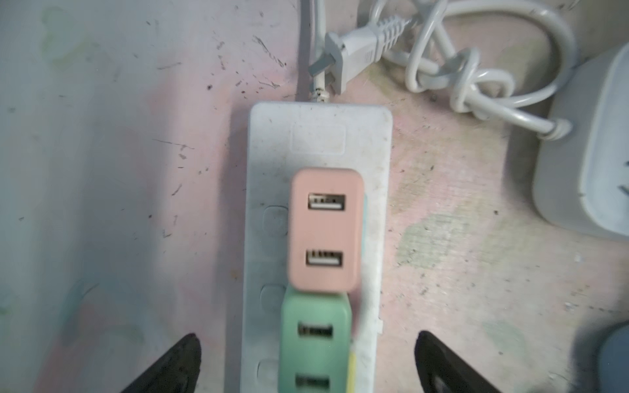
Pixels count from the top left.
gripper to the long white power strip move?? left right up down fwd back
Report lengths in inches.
0.3 inches to the right, 2.7 inches up, 2.3 inches forward
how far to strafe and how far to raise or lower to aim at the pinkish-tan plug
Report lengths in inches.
0.2 inches to the right, 1.9 inches up
